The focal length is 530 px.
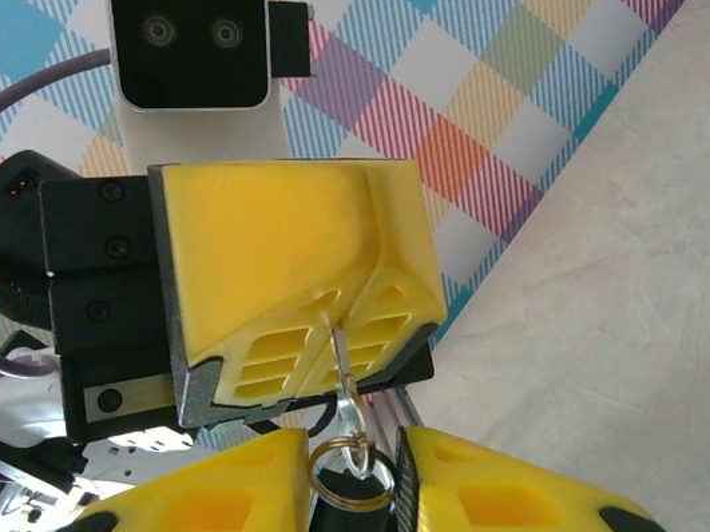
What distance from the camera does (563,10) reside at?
0.693 metres

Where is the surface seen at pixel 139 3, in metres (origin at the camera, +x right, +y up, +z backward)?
(-0.058, 0.070, -0.137)

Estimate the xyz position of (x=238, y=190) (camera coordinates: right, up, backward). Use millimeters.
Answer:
(-18, 11, -79)

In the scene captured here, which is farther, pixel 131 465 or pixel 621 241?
pixel 621 241

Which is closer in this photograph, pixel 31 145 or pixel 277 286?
pixel 277 286

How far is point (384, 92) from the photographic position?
0.682 metres

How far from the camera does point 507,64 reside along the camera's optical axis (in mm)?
700

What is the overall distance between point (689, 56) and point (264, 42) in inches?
23.87

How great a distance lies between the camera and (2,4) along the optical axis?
0.575 meters

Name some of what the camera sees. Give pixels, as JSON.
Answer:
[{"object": "thin silvery key", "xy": [349, 381]}]

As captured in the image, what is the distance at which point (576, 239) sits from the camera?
581 millimetres

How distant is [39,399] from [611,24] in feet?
2.578

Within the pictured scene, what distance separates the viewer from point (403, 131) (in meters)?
0.699

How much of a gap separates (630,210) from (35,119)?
671 millimetres

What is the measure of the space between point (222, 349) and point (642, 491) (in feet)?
1.275

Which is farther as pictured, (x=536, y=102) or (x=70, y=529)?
(x=536, y=102)

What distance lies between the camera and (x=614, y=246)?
524 millimetres

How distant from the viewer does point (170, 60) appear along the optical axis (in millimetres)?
144
